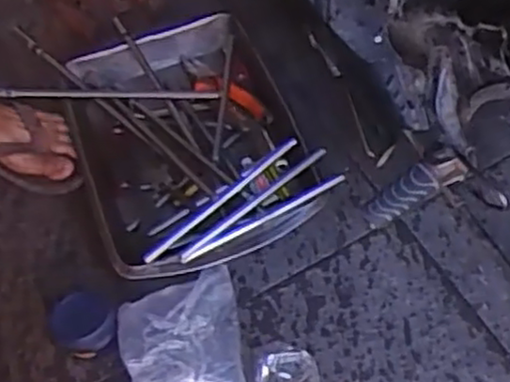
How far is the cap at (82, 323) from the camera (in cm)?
73.1
